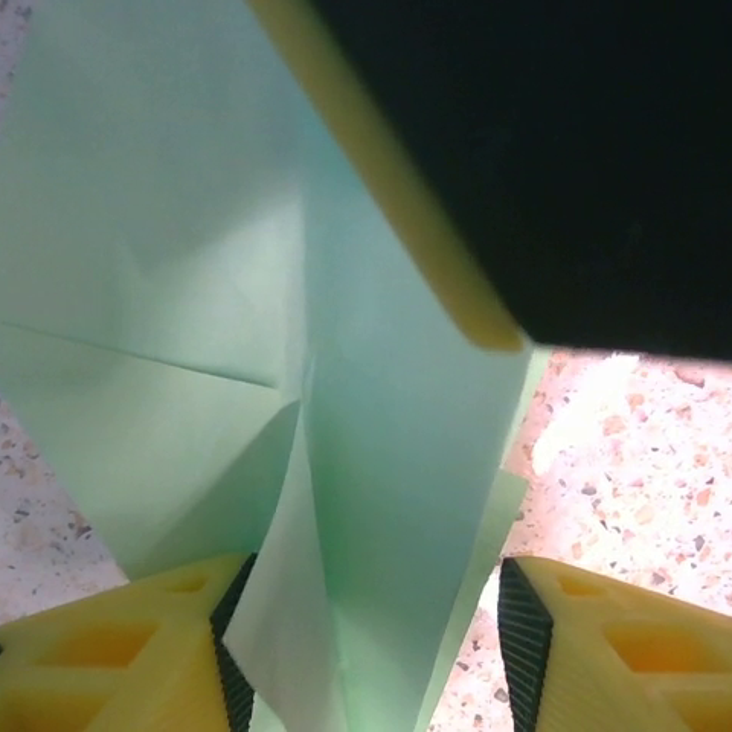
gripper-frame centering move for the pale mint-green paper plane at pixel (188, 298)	left by 33 millimetres, up by 37 millimetres
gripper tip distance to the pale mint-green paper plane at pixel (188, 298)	57 millimetres
